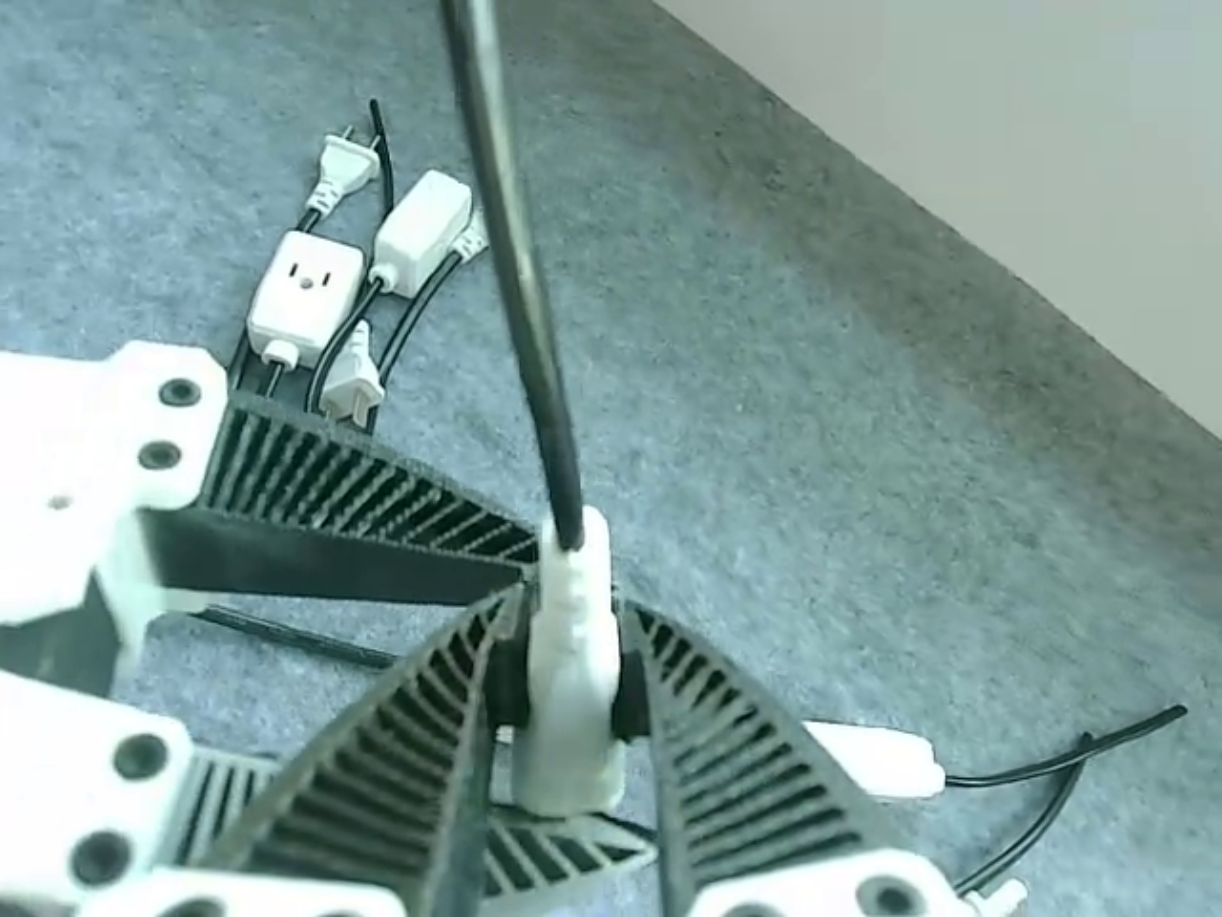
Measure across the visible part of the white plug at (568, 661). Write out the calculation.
Real span ≈ 1.2 cm
Edge pixels: (527, 661), (619, 661)
Apparent span = 619 − 527 = 92 px
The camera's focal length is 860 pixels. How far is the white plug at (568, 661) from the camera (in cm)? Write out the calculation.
Distance from the camera = focal length × real span / apparent span = 860 × 1.2 / 92 = 11.2 cm
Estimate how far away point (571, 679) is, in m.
0.112
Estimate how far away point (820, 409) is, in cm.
38.8
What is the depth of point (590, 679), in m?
0.112
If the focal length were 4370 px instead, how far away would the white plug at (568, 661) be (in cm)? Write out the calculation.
Distance from the camera = focal length × real span / apparent span = 4370 × 1.2 / 92 = 57.0 cm
